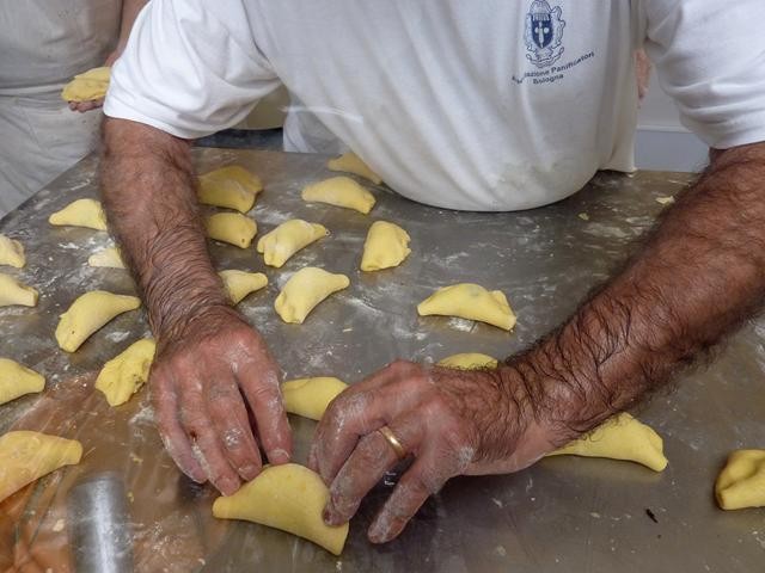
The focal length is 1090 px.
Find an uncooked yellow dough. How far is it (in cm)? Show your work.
Pixel: (286, 505)
Endpoints: (218, 498), (347, 524)
Apparent size = sqrt((347 - 218)^2 + (524 - 498)^2) = 132 px
Actual size: about 8.0 cm
Distance from the camera = focal length * actual size / apparent size = 1090 * 8.0 / 132 = 66.1 cm
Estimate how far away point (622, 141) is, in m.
0.939
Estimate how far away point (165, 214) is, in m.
0.849
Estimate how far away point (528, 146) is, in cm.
85.8
